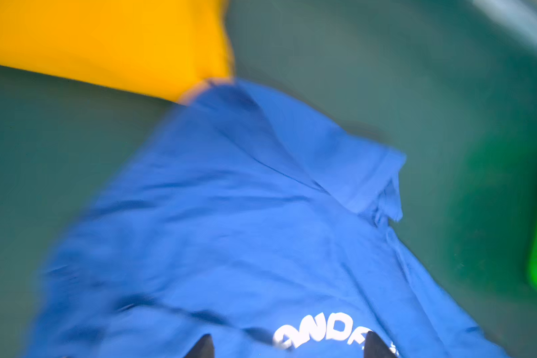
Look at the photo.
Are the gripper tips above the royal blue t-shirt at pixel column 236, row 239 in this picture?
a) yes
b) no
b
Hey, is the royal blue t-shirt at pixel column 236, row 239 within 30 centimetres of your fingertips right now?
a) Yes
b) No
a
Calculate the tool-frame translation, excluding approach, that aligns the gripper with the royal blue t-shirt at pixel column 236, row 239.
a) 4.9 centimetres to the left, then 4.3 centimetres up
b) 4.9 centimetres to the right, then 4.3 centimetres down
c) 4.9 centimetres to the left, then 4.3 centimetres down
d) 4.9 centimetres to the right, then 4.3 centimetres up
c
